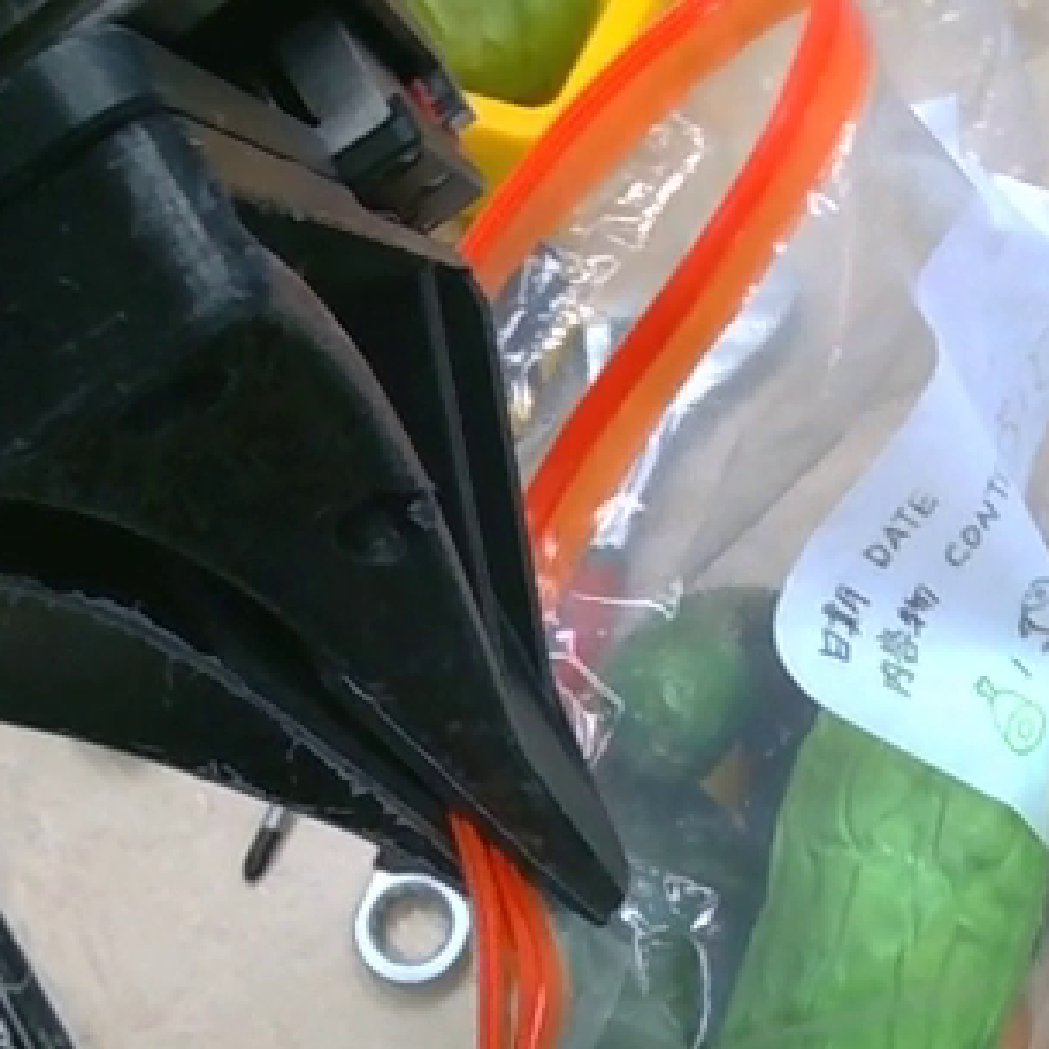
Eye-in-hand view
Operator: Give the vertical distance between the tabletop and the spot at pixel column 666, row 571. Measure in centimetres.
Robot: approximately 19.3 cm
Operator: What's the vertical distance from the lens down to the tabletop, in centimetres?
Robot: approximately 38.4 cm
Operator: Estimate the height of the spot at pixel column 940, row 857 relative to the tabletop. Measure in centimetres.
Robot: approximately 16.8 cm
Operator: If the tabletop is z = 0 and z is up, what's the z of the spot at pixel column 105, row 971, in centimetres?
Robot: approximately 0.0 cm
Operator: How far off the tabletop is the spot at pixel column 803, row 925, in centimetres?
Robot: approximately 16.7 cm
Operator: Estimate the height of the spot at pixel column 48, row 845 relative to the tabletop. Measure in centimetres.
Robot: approximately 0.0 cm
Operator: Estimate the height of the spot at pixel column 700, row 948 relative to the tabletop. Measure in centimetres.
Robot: approximately 16.7 cm
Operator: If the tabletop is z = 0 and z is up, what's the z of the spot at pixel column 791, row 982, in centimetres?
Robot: approximately 16.3 cm
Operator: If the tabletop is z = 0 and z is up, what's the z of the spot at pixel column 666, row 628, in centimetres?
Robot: approximately 18.9 cm
